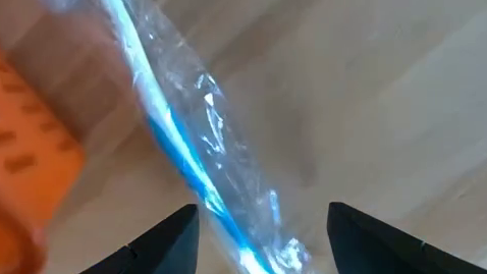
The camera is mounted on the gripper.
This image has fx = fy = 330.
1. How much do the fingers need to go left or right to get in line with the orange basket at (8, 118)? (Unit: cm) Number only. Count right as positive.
-6.9
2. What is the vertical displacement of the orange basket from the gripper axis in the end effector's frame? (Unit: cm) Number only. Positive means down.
-3.6
